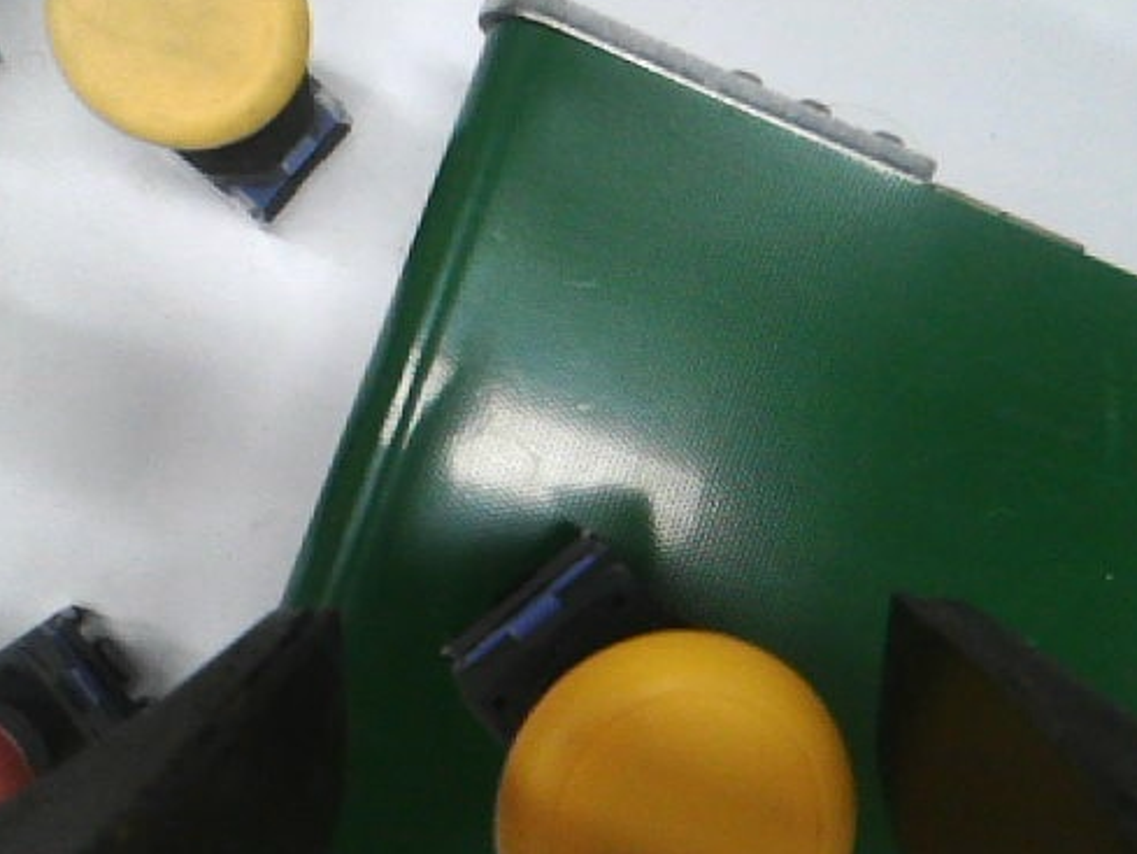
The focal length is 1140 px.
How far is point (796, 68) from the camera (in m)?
0.271
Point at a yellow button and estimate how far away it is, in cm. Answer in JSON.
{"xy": [675, 794], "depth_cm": 12.0}
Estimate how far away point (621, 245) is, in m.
0.191
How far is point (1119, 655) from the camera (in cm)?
20.7
